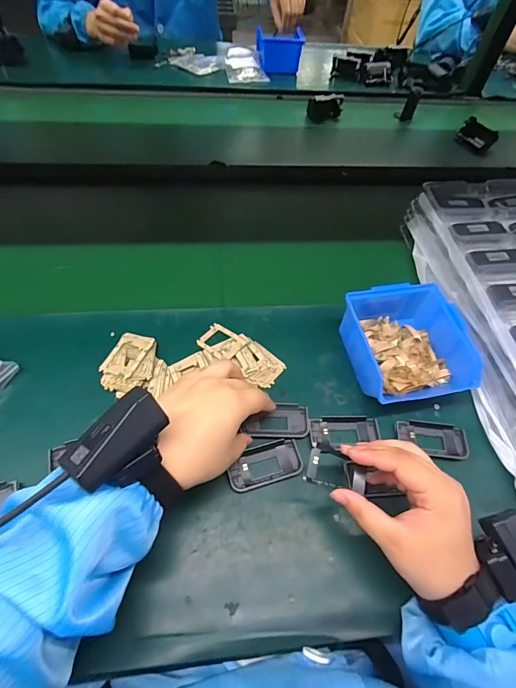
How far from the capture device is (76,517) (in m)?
0.235

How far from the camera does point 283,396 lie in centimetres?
43.5

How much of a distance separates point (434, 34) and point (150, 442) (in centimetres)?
139.9

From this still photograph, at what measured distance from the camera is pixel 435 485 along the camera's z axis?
0.298 metres

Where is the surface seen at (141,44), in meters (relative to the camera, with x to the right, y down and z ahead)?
(-0.279, -0.716, 0.909)

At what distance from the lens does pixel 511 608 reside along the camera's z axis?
285mm

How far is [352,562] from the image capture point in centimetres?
35.2

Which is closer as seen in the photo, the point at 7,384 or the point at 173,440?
the point at 173,440

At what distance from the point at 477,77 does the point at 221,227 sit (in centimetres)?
72.5

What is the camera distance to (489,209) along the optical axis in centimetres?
56.1

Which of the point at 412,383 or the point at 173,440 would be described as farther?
the point at 412,383

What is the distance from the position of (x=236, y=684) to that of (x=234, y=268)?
0.463m

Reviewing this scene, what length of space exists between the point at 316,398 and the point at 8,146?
1.336 meters

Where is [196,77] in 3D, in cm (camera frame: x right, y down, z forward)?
(-14.7, -63.7, 90.9)

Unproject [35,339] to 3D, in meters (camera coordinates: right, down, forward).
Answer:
(-0.254, -0.005, 0.435)

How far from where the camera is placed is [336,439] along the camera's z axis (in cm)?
41.3

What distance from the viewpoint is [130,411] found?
0.258 m

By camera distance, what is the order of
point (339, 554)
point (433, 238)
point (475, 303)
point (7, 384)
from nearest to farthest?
point (339, 554)
point (7, 384)
point (475, 303)
point (433, 238)

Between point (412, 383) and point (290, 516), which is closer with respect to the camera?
point (290, 516)

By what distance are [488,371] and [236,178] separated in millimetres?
577

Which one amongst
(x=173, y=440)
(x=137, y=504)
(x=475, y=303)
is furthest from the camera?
(x=475, y=303)

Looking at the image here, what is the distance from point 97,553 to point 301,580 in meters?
0.190

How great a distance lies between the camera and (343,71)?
3.144 feet
